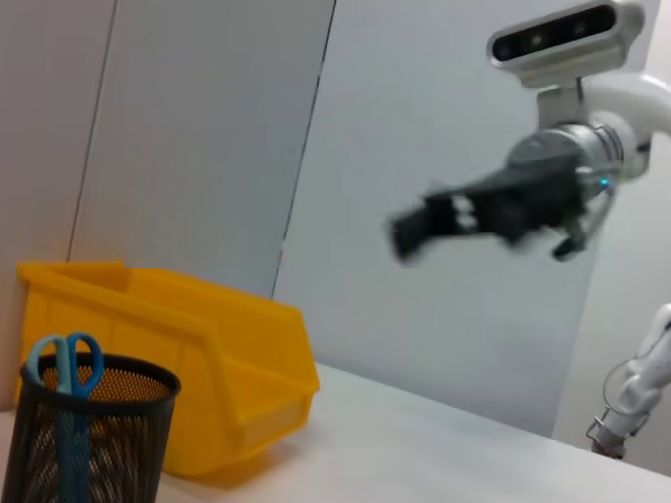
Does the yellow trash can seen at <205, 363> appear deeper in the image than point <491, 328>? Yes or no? no
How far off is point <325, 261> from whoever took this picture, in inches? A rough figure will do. 37 inches
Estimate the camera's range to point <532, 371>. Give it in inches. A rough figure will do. 34 inches
